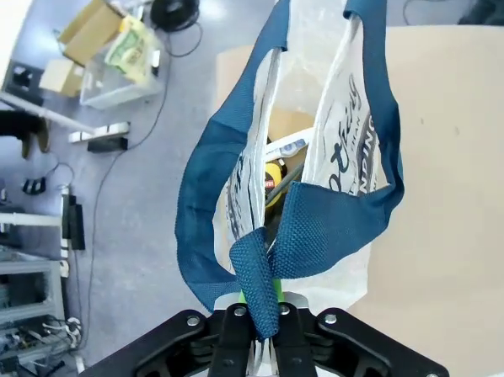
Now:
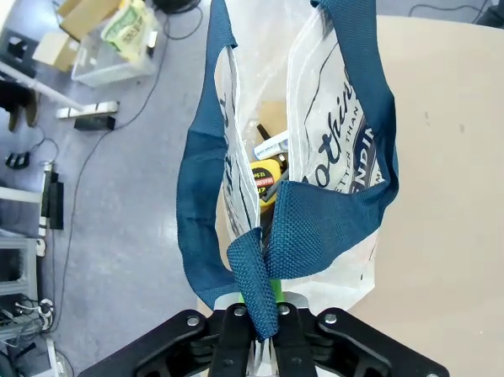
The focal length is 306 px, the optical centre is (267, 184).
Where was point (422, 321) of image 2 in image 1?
[429, 310]
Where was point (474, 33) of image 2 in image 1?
[460, 33]
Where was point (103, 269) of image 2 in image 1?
[128, 285]
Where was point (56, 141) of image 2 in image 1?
[71, 165]
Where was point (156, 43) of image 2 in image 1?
[160, 62]
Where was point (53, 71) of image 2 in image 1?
[61, 98]
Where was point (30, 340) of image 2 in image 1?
[59, 358]
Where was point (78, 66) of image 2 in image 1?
[86, 91]
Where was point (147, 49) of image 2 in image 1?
[152, 69]
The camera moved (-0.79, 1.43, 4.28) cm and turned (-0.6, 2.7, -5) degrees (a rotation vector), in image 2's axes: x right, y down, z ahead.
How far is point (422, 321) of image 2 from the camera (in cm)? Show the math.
Match in image 1: (429, 310)
Lens distortion: too large to triangulate
Estimated depth ≈ 34.6 cm
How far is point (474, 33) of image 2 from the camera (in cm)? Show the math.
Match in image 1: (460, 33)
Lens distortion: too large to triangulate
Estimated depth ≈ 37.3 cm
